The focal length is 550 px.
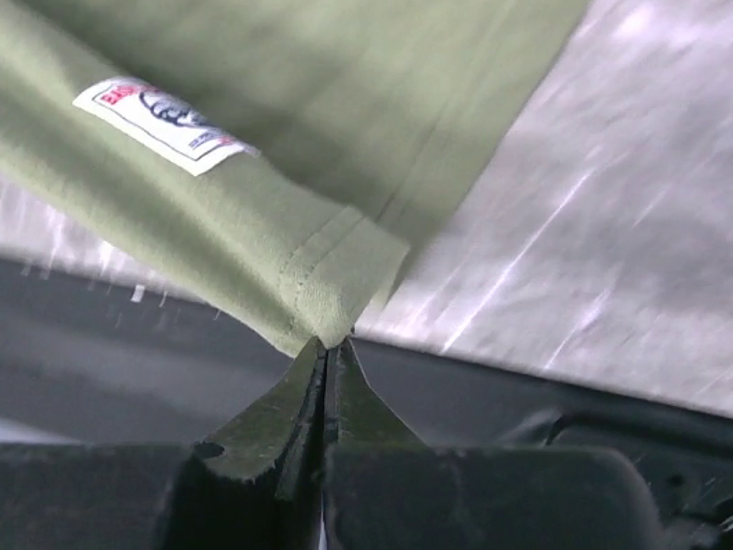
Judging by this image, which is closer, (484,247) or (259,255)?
(259,255)

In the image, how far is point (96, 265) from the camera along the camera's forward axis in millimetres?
257

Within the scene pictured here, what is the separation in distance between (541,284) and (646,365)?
53 millimetres

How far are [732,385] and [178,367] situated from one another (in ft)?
0.792

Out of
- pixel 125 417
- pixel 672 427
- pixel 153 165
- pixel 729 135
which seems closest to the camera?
pixel 729 135

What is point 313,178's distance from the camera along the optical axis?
8.26 inches

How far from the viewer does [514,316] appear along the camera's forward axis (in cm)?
21.7

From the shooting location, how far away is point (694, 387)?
212 mm

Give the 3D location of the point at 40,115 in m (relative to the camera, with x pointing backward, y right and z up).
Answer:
(-0.199, -0.122, 0.060)

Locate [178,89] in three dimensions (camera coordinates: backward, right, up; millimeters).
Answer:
(-205, -72, 71)

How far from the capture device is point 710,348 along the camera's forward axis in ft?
0.669

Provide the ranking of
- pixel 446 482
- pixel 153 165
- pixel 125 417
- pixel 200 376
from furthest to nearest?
pixel 125 417 → pixel 200 376 → pixel 153 165 → pixel 446 482

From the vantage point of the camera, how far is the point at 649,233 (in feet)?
0.625

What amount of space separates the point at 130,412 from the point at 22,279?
0.291 ft

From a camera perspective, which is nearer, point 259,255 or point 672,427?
point 259,255

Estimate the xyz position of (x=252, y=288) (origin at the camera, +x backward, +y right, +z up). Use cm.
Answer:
(-20.7, -4.3, -0.5)

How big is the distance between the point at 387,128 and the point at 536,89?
51 mm

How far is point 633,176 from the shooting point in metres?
0.184

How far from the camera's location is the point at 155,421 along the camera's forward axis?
290 millimetres

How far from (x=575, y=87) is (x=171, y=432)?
253 millimetres

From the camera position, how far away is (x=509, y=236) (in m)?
0.203
